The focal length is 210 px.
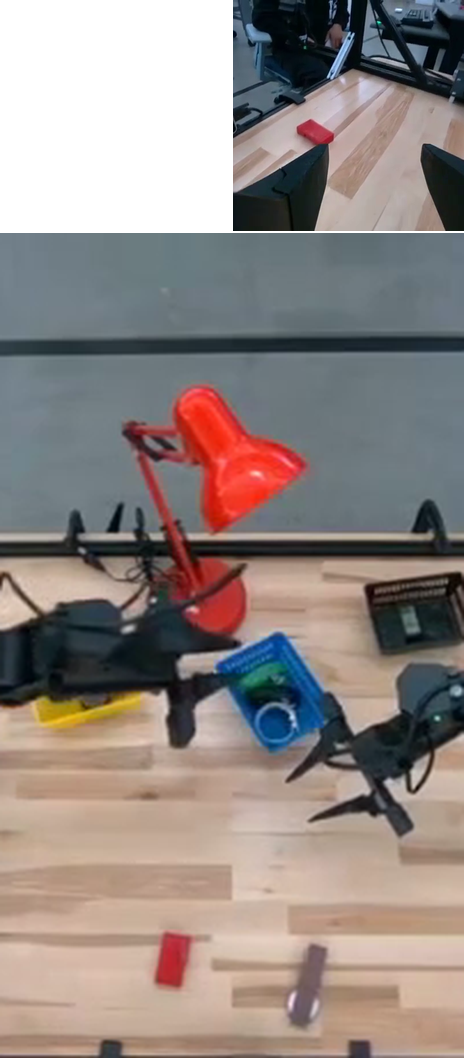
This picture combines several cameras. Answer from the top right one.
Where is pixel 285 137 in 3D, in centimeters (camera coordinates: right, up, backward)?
(-11.2, -4.0, -37.7)

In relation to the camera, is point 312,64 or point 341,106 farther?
point 312,64

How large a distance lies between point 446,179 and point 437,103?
1.599 ft

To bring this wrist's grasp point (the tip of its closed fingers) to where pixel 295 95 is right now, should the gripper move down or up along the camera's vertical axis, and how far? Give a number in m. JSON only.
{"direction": "up", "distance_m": 0.066}

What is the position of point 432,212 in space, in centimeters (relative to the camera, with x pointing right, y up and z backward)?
(11.4, -13.0, -27.5)

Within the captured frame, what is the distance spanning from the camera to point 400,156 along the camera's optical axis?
359 millimetres

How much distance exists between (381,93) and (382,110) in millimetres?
84

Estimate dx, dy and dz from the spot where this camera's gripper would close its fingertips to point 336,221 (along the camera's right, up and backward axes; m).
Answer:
(-0.029, -0.112, -0.148)

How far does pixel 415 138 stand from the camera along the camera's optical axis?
1.315 feet

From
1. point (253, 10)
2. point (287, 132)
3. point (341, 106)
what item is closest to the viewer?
point (287, 132)

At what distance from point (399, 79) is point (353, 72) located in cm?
14.0

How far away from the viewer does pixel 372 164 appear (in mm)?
338

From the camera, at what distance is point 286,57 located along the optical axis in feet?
4.331

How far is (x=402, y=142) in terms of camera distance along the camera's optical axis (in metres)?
0.391

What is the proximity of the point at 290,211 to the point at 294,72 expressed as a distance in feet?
4.252

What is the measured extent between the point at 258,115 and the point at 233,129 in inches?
2.73

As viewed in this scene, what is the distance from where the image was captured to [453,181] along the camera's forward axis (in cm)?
7.5

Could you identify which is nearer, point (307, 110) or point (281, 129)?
point (281, 129)

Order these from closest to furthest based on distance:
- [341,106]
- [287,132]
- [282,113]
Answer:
[287,132] → [282,113] → [341,106]

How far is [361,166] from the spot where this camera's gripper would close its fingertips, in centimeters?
23.4

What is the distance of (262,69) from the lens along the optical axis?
1439 mm

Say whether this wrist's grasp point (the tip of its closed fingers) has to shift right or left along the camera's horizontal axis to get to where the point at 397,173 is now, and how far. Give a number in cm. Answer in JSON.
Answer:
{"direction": "right", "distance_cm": 6.3}

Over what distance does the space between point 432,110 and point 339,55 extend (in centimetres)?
30.3

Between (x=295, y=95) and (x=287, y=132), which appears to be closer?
(x=287, y=132)

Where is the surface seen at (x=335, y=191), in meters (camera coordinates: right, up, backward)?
(-0.018, -0.107, -0.292)

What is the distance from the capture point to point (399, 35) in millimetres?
551

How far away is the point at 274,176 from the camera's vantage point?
0.229 feet
